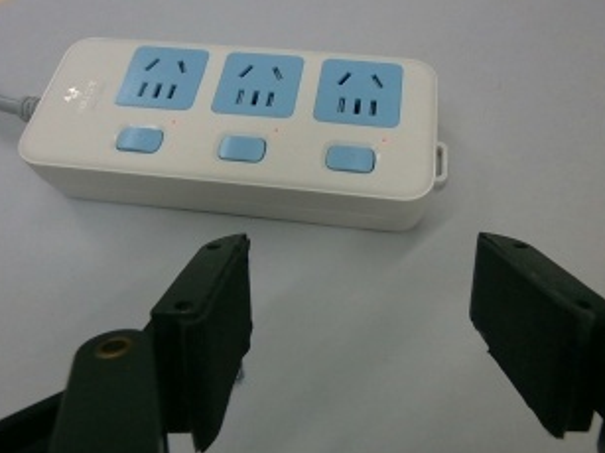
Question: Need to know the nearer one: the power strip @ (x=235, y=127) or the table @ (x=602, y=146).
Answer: The power strip.

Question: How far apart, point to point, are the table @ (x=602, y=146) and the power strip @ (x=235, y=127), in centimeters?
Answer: About 16.8 centimeters.

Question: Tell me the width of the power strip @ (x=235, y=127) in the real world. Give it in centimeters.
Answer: About 7.3 centimeters.

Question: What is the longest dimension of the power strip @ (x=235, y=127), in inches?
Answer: About 7.0 inches.

